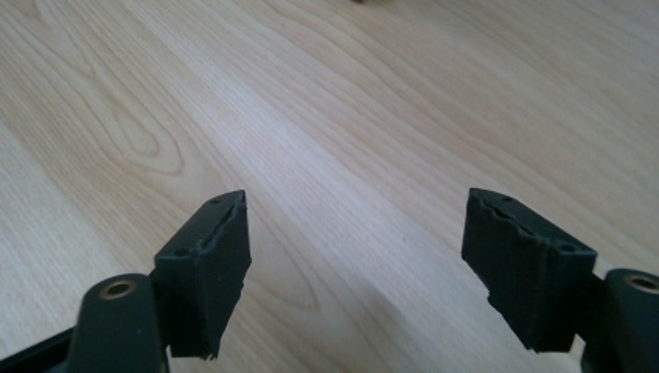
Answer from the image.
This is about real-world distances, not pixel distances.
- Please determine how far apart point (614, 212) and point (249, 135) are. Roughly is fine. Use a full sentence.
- The 3D distance between point (614, 212) and point (249, 135) comes to 185 mm.
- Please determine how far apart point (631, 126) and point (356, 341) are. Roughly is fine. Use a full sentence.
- The 3D distance between point (631, 126) and point (356, 341) comes to 221 mm.
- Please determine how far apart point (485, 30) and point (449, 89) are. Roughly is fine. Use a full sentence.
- The 3D distance between point (485, 30) and point (449, 89) comes to 78 mm.
